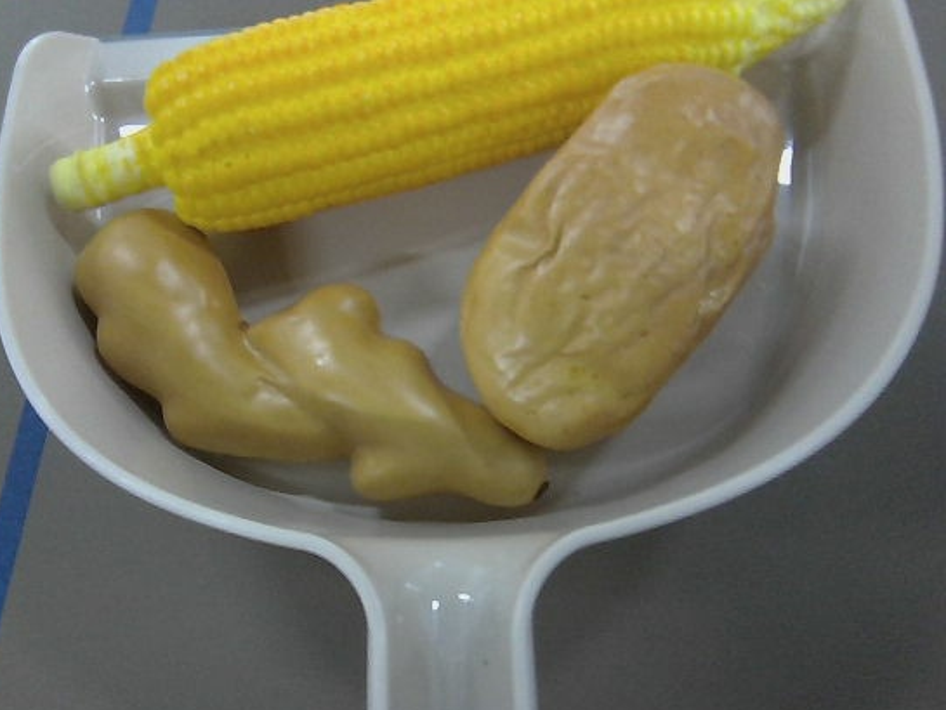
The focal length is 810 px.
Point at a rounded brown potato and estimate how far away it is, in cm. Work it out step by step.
Position in the image: (620, 257)
Edges: (491, 411), (757, 92)
Size in the image = sqrt((757 - 491)^2 + (411 - 92)^2) = 415 px
Actual size ≈ 8.7 cm
Depth = focal length * actual size / size in the image = 810 * 8.7 / 415 = 17.0 cm
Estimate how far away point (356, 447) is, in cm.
18.5
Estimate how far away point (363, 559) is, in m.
0.145
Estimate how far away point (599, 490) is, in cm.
19.8
